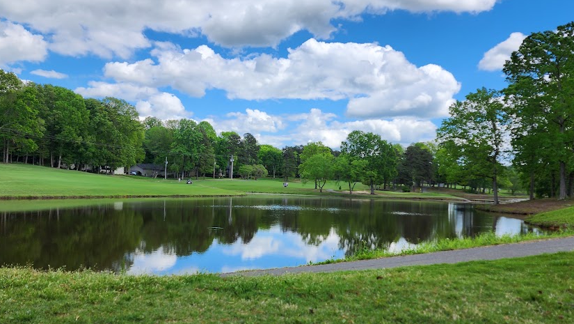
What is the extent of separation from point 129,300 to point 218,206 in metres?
33.4

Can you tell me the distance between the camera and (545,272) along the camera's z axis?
8697 millimetres

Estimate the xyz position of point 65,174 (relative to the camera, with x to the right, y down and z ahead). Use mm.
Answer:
(-38481, 2242, 63027)

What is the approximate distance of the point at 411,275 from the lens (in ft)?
28.8

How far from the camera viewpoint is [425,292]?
7.27m

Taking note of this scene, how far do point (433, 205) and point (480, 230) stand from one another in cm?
2828

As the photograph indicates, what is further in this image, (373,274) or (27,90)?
(27,90)

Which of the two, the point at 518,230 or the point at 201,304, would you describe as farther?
the point at 518,230

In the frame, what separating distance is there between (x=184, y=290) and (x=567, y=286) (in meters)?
7.86

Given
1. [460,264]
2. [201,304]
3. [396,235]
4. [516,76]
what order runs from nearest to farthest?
[201,304] → [460,264] → [396,235] → [516,76]

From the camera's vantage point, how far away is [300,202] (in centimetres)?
5235

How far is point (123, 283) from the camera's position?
25.7ft

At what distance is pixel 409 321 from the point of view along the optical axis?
5.92 m

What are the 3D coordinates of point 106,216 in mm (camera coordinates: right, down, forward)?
(-13717, 4139, 27408)

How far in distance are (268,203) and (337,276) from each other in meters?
39.9

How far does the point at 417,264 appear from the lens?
11.1 meters

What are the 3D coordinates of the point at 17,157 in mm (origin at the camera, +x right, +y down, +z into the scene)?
(-58387, -825, 78515)

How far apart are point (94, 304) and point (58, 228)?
57.2ft

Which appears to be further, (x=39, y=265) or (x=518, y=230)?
(x=518, y=230)

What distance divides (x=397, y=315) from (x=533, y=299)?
291cm

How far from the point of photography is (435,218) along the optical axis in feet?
113

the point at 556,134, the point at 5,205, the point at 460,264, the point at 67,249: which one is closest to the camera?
the point at 460,264

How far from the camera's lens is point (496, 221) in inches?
1250
